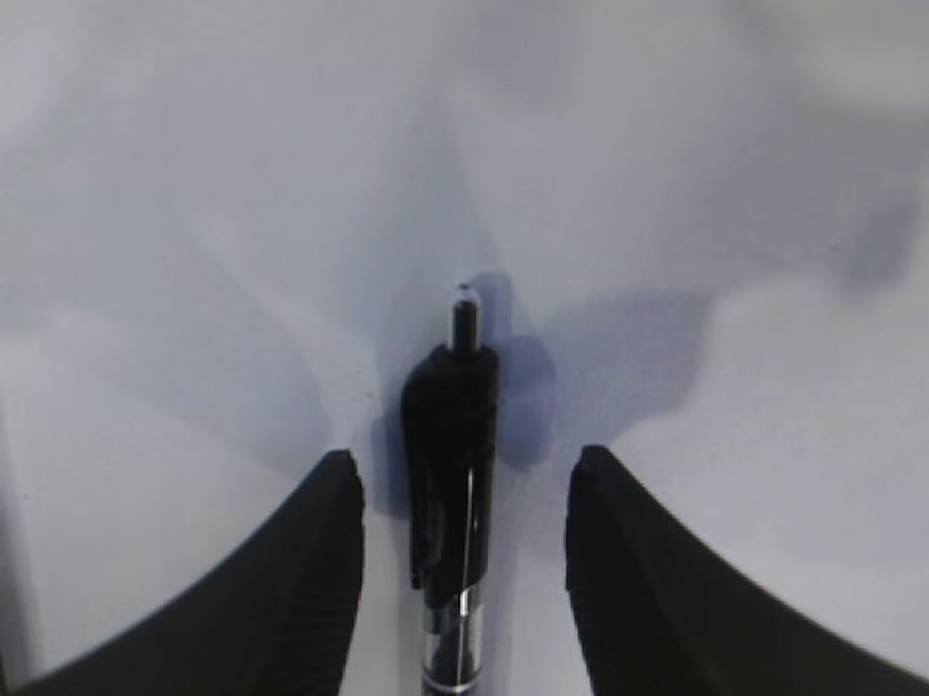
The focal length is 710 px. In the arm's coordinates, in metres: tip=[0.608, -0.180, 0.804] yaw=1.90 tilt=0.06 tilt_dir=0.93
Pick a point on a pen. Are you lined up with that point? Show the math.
Pen: at (450, 392)
Where the gripper would land: (459, 469)
Offset right in the image ~ -0.001 m
Offset up in the image ~ 0.015 m
Image right, in the arm's axes = (cos(yaw), sin(yaw)) = (cos(1.90), sin(1.90)) = (-0.323, 0.946)
Image up, in the arm's axes = (-sin(yaw), cos(yaw)) = (-0.946, -0.323)
Move = offset right * image right + offset up * image up = -0.001 * (-0.323, 0.946) + 0.015 * (-0.946, -0.323) = (-0.014, -0.006) m
New position = tip + move = (0.608, -0.180) + (-0.014, -0.006) = (0.594, -0.186) m
Length of the move = sqrt((-0.014)**2 + (-0.006)**2) = 0.015 m
Lined up (within 0.02 m)? 0.015 < 0.02, so yes
